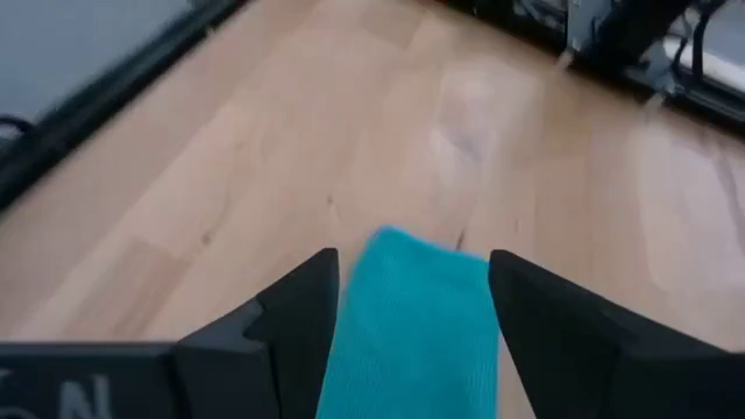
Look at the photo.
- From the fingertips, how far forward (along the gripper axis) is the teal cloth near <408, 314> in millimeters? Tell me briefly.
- 76 millimetres ahead.
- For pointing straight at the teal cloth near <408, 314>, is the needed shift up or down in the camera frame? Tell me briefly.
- Should be down.
